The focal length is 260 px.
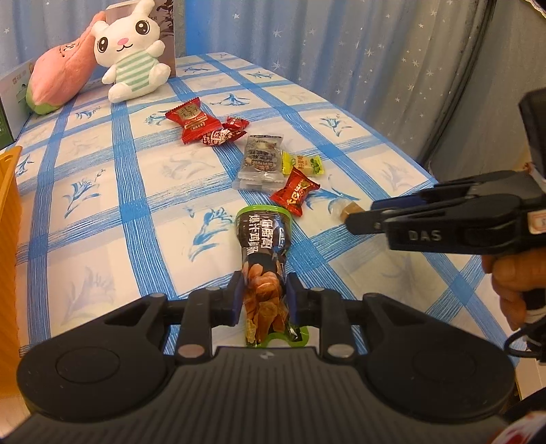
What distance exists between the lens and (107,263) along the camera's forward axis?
179 mm

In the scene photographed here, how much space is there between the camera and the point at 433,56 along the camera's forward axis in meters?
0.744

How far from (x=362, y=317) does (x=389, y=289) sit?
0.123 meters

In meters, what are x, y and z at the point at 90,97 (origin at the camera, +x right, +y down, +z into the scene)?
(-0.369, -0.252, 0.374)

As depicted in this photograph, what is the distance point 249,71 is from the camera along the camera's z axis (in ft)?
1.607

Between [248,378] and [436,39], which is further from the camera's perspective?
[436,39]

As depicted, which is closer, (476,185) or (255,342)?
(255,342)

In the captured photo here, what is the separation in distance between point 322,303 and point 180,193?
7.48 inches

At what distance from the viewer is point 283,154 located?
0.278 meters

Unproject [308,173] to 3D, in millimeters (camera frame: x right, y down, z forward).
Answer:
(38, -52, 270)

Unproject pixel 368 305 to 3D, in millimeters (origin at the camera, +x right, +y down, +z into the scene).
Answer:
(36, 31, 88)

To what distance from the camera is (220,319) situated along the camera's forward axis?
0.096 metres

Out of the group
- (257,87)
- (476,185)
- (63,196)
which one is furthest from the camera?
(257,87)

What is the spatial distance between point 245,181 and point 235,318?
0.162 meters

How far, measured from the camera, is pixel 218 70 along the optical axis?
484 millimetres

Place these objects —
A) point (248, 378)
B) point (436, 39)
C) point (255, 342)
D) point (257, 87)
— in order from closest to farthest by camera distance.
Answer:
point (248, 378), point (255, 342), point (257, 87), point (436, 39)

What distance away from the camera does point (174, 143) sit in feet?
0.941

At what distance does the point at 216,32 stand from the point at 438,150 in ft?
3.572

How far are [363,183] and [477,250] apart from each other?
19.1 centimetres

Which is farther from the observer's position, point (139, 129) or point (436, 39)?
point (436, 39)

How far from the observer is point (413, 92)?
2.935 ft

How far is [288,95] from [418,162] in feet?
3.372

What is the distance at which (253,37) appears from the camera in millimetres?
604
